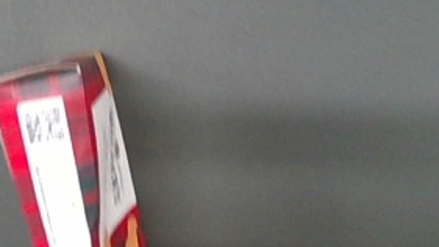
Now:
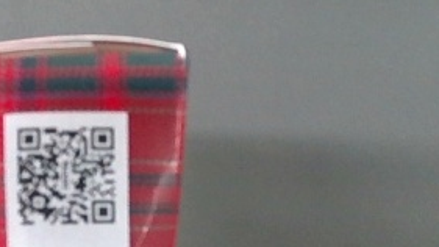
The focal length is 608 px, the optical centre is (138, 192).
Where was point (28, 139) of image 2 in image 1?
moved
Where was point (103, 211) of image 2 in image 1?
moved
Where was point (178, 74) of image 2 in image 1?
moved
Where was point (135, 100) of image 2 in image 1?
moved
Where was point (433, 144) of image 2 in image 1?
out of view
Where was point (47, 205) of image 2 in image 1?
moved
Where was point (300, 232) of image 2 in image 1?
out of view
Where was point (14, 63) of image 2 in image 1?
moved
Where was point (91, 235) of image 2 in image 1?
moved
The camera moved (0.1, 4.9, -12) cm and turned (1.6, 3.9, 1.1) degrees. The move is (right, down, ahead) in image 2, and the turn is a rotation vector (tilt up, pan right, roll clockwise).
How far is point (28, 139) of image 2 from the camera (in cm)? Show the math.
In image 1: it moved, so can't triangulate
Depth by eye ≈ 9.0 cm
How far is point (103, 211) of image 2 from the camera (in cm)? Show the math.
In image 1: it moved, so can't triangulate
Depth by eye ≈ 9.2 cm
